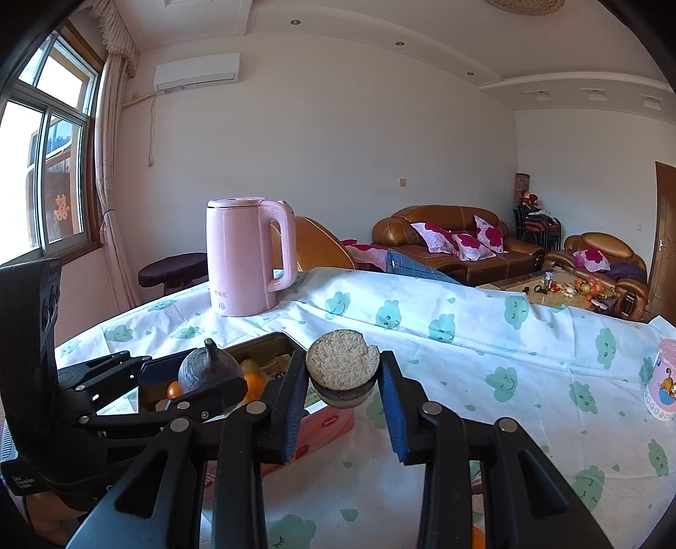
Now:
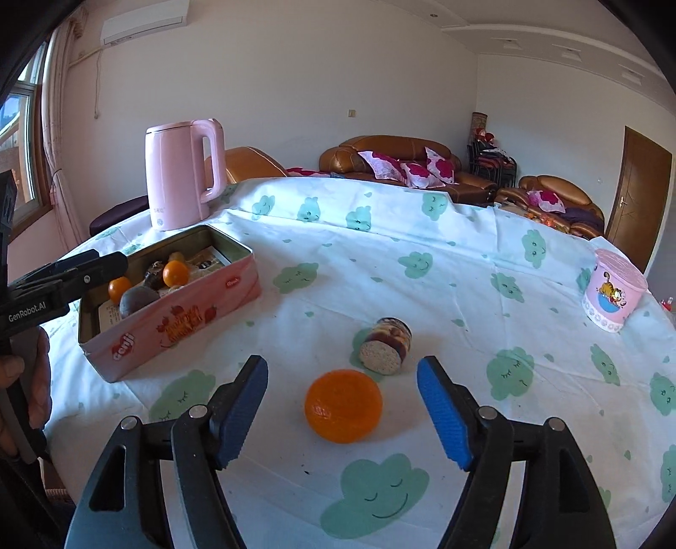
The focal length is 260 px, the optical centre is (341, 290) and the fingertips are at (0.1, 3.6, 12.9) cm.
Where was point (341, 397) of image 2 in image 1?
out of view
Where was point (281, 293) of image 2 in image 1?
[376, 428]
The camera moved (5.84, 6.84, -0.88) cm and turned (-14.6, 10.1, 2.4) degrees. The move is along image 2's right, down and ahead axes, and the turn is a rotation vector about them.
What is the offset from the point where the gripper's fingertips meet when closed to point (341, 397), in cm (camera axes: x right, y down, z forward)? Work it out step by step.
Match in image 1: out of view, so can't triangulate
Depth by eye ≈ 13.8 cm
Right of the camera ≈ 0.0 cm
Down from the camera ≈ 6.0 cm
From the fingertips = (right, down, depth) - fingertips = (0.0, 6.0, 13.8) - (0.1, 3.6, 12.9) = (-0.1, 2.4, 0.9) cm
Between the fingers? no
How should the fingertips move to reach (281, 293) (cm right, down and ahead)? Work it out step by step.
Match in image 1: (376, 428)
Lens distortion: too large to triangulate
Depth by eye ≈ 26.6 cm
Right of the camera = (x - centre x) · depth / focal length = (281 - 341) · 26.6 / 260 = -6.1 cm
Down from the camera = (y - centre y) · depth / focal length = (293 - 290) · 26.6 / 260 = 0.3 cm
From the fingertips = (right, down, depth) - fingertips = (-6.1, 0.3, 26.6) - (0.1, 3.6, 12.9) = (-6.2, -3.3, 13.7) cm
Between the fingers? no
